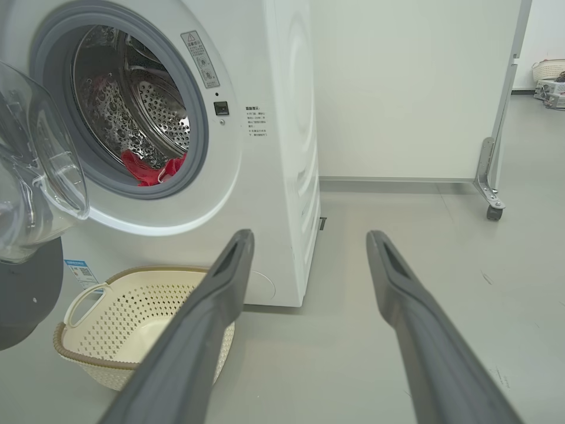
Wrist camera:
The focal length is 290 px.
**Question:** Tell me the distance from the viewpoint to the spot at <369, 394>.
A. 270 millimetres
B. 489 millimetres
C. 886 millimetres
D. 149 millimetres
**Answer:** B

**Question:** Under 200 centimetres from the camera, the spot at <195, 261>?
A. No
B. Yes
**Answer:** B

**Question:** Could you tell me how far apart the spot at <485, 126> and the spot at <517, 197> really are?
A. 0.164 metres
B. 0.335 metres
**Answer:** B

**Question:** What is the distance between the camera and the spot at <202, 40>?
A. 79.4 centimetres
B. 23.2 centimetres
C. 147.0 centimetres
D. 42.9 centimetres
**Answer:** D

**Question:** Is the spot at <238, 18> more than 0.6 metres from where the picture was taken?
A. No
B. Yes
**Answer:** A

